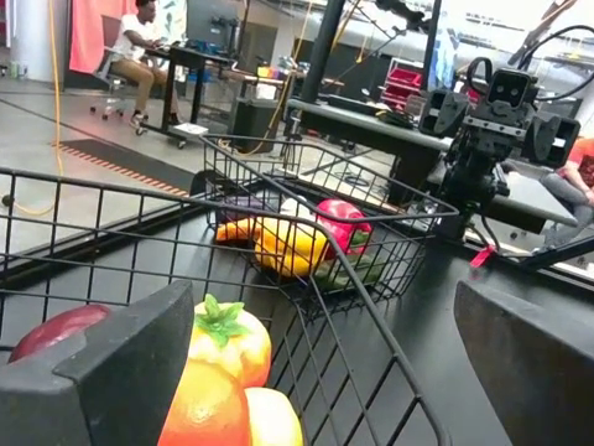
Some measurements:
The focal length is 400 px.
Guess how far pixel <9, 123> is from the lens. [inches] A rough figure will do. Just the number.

148

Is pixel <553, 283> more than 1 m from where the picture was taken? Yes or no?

no

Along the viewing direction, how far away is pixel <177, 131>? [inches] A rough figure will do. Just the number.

173

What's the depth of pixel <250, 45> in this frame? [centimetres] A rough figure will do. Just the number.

495

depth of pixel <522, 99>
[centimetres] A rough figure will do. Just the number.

53

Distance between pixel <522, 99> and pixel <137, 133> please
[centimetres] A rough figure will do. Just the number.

457

